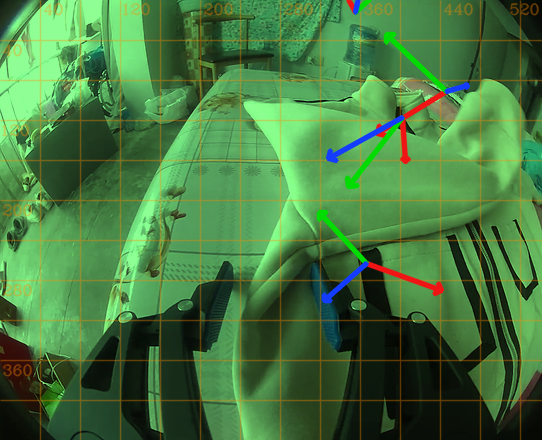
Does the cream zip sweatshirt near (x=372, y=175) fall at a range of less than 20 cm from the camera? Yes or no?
Yes

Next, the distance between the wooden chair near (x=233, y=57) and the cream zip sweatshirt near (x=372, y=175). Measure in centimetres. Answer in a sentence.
The straight-line distance between the wooden chair near (x=233, y=57) and the cream zip sweatshirt near (x=372, y=175) is 121.4 cm.

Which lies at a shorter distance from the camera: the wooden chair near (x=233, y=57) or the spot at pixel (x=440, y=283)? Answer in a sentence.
Between the wooden chair near (x=233, y=57) and the spot at pixel (x=440, y=283), the one more in the foreground is the spot at pixel (x=440, y=283).

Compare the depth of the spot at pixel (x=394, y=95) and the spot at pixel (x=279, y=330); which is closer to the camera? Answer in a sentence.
In the comparison between the spot at pixel (x=394, y=95) and the spot at pixel (x=279, y=330), the closer to the camera is the spot at pixel (x=279, y=330).

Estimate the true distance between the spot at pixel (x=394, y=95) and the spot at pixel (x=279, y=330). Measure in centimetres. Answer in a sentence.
The estimated distance from the spot at pixel (x=279, y=330) to the spot at pixel (x=394, y=95) is 36.9 cm.

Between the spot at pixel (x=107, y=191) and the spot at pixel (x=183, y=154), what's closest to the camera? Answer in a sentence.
Between the spot at pixel (x=107, y=191) and the spot at pixel (x=183, y=154), the one more in the foreground is the spot at pixel (x=183, y=154).

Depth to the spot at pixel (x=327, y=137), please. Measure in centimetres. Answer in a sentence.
In camera coordinates, the spot at pixel (x=327, y=137) has a depth of 17.2 cm.

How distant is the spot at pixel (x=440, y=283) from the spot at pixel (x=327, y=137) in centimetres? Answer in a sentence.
The estimated distance from the spot at pixel (x=440, y=283) to the spot at pixel (x=327, y=137) is 15.8 cm.

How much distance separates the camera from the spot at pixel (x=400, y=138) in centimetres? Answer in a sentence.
The estimated depth of the spot at pixel (x=400, y=138) from the camera is 16.8 cm.

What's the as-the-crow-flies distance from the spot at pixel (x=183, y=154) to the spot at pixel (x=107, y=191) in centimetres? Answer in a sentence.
The straight-line distance between the spot at pixel (x=183, y=154) and the spot at pixel (x=107, y=191) is 95.8 cm.

